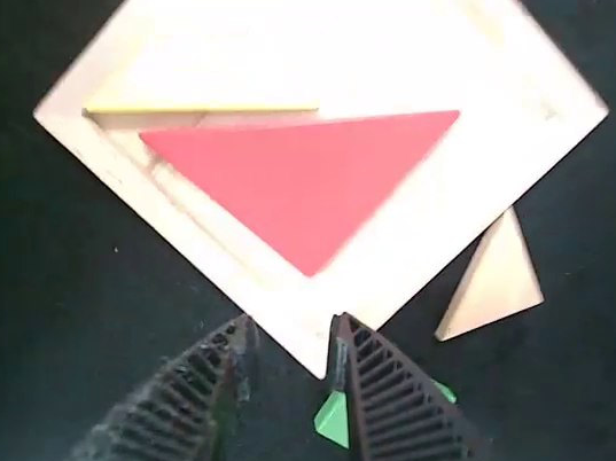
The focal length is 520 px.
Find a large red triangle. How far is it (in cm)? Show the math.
Position in the image: (302, 181)
Edges: (299, 126), (308, 277)
Span in the image = sqrt((308 - 299)**2 + (277 - 126)**2) = 151 px
Physical span ~ 4.8 cm
Distance = focal length * physical span / span in the image = 520 * 4.8 / 151 = 16.5 cm
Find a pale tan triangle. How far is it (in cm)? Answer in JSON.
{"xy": [497, 284], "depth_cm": 17.7}
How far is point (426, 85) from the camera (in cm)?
16.0
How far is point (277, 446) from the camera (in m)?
0.191
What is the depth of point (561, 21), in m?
0.159
